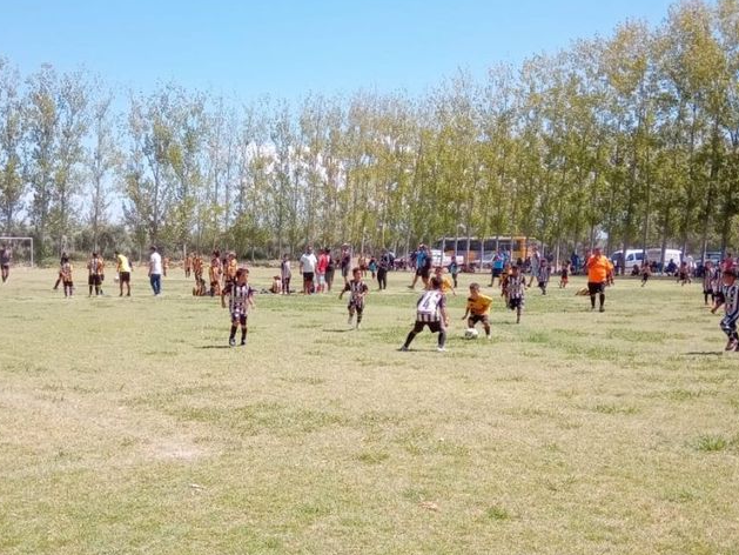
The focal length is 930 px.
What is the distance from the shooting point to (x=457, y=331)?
22.8 meters

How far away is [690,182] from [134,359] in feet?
180

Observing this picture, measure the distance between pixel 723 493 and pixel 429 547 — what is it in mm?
2983

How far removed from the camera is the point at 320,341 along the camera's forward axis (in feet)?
64.0

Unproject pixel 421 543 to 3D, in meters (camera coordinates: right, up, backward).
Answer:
(0.36, -1.84, -6.33)

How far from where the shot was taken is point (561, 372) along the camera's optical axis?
49.8ft

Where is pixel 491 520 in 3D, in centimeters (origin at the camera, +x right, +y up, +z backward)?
(91, -182, -689)

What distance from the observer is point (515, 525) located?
22.3 ft

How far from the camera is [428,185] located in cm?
8016

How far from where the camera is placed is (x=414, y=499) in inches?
293

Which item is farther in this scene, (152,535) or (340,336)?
(340,336)

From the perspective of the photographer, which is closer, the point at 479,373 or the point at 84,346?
the point at 479,373

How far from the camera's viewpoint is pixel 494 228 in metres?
76.7

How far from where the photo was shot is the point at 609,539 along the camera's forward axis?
652cm

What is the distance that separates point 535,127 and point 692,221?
15.0 m

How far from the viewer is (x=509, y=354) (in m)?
17.6

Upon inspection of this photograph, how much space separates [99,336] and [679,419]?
503 inches

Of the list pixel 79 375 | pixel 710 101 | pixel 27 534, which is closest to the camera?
pixel 27 534

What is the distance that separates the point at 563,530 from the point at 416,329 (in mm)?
11263

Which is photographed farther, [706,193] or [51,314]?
[706,193]

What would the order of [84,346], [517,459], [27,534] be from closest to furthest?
[27,534], [517,459], [84,346]

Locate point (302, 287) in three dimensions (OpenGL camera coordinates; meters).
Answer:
(-2.98, -0.46, -41.01)

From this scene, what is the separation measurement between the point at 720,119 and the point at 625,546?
61.0 metres
